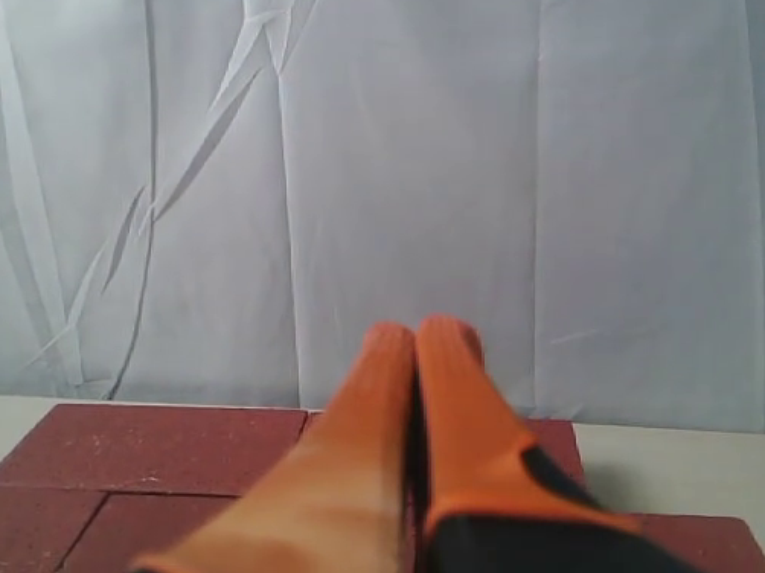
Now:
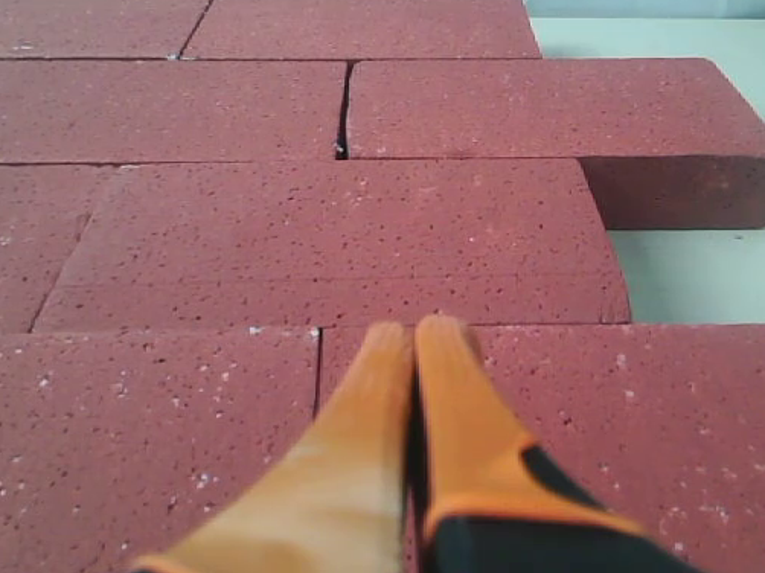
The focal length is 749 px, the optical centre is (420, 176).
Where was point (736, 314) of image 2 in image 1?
out of view
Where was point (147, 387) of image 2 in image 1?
out of view
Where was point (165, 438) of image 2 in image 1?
out of view
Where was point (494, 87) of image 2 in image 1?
hidden
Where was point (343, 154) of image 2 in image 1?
out of view
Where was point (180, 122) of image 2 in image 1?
out of view
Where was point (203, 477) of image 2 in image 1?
out of view
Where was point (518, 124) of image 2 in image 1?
out of view
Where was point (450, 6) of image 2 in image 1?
hidden
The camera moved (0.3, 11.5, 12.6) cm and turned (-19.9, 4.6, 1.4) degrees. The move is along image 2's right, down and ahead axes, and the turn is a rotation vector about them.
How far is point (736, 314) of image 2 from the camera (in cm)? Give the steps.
Same point in image 1: out of view, so can't triangulate
Depth ≈ 37.0 cm
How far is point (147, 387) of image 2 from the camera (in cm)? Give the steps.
Same point in image 1: out of view, so can't triangulate
Depth ≈ 26.6 cm
